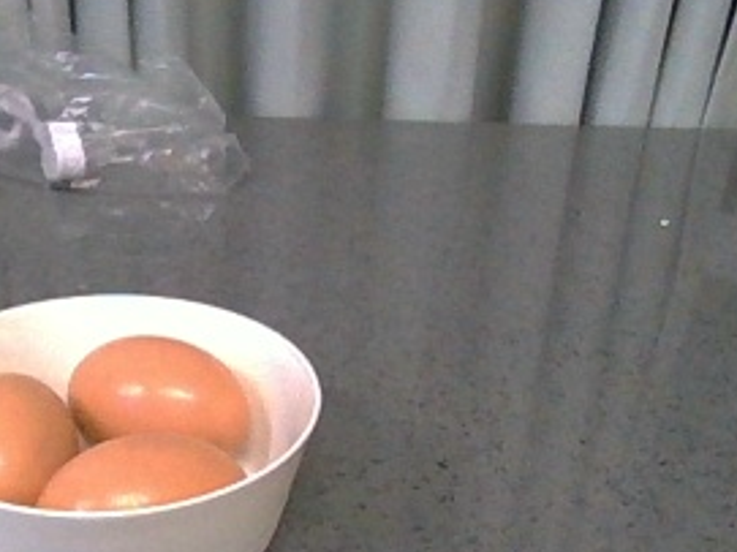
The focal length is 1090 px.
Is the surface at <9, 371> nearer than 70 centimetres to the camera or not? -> Yes.
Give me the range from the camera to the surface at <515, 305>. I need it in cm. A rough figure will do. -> About 47 centimetres.
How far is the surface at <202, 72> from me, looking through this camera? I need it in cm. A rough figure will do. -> About 71 centimetres.
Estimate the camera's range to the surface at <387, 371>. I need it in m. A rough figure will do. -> About 0.41 metres.
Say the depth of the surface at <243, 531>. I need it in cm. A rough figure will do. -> About 27 centimetres.
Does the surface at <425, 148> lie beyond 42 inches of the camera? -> No.
